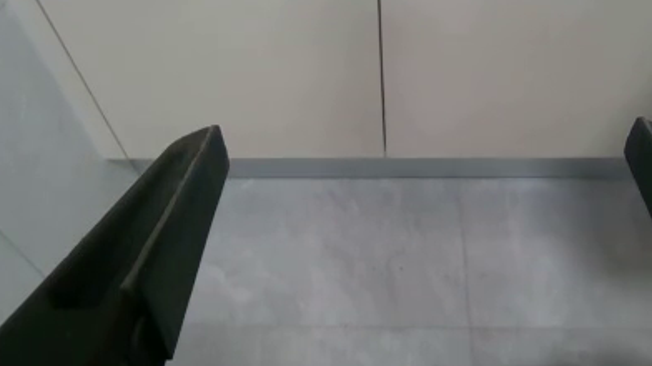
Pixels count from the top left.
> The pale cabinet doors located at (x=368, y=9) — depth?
25.3 in.
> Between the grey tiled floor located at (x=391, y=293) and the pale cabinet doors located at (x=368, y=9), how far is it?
17.2 in.
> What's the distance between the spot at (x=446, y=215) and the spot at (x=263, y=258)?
12.5 in.
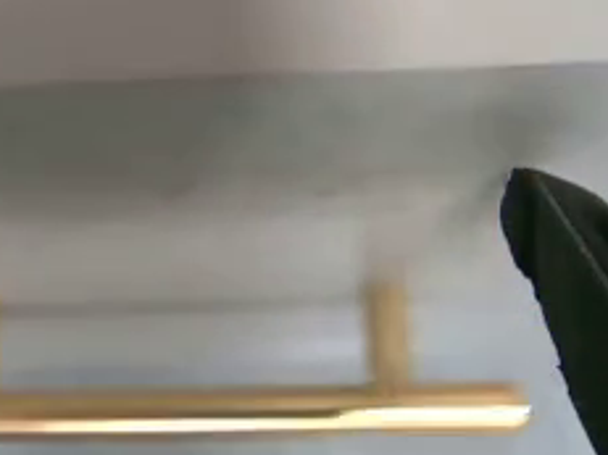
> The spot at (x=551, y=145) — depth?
5.4 in.
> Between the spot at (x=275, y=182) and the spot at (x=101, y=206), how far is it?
1.2 in.
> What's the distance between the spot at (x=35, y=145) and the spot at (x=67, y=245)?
1.6 in.
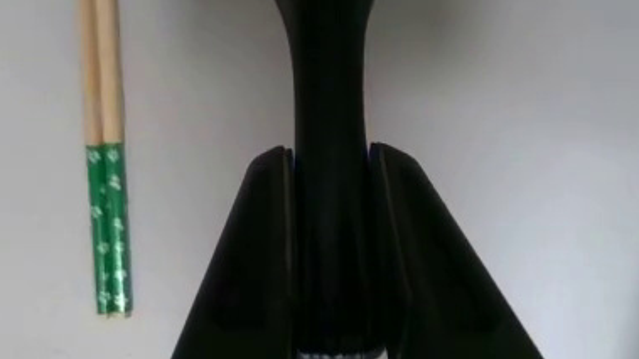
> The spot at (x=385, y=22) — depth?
8.0 in.
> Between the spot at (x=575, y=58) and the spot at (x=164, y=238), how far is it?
6.9 in.
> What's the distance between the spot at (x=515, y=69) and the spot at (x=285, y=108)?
3.4 in.
